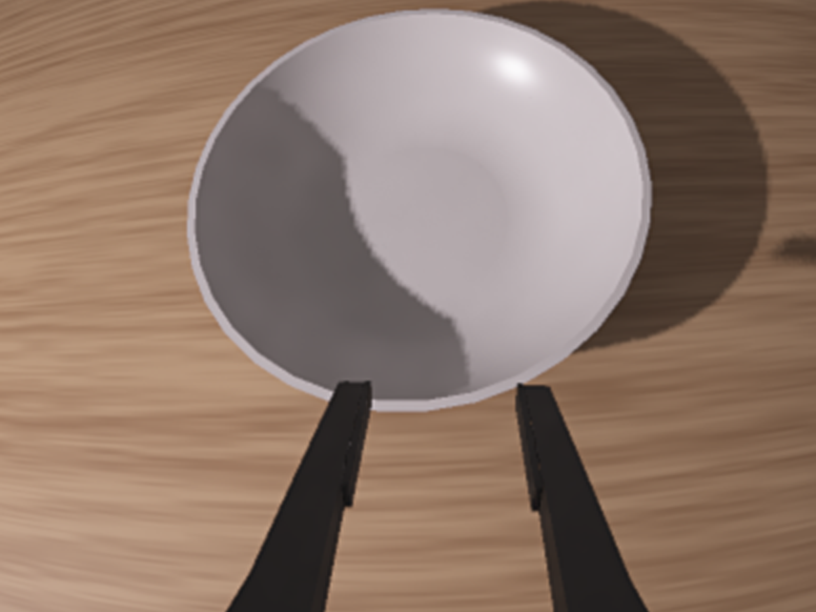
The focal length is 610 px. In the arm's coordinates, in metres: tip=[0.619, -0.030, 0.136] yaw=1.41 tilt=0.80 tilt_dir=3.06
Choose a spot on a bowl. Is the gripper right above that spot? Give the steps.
Bowl: pixel (419, 209)
Going straight down, the gripper lands at: (461, 444)
Error right in the image: about -0.018 m
Error up in the image: about 0.090 m
Image right, in the arm's axes = (cos(yaw), sin(yaw)) = (cos(1.41), sin(1.41)) = (0.160, 0.987)
Image up, in the arm's axes = (-sin(yaw), cos(yaw)) = (-0.987, 0.160)
Move = error right * image right + error up * image up = -0.018 * (0.160, 0.987) + 0.090 * (-0.987, 0.160) = (-0.092, -0.003) m
Goal = tip + move = (0.619, -0.030) + (-0.092, -0.003) = (0.527, -0.033) m
Distance to move = sqrt((-0.092)^2 + (-0.003)^2) = 0.092 m
Lined up (within 0.02 m)? 0.092 >= 0.02, so no
